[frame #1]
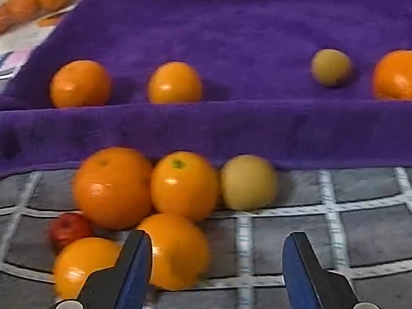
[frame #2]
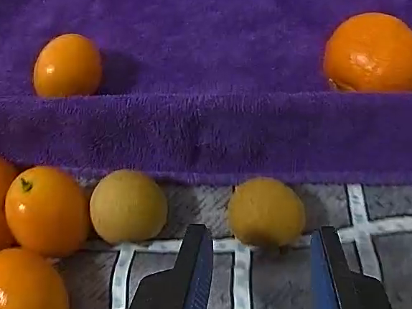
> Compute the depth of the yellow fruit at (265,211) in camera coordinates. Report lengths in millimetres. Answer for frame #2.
From where the picture was taken, the yellow fruit at (265,211) is about 141 millimetres away.
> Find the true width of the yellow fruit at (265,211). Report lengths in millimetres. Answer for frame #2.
The yellow fruit at (265,211) is roughly 27 millimetres across.
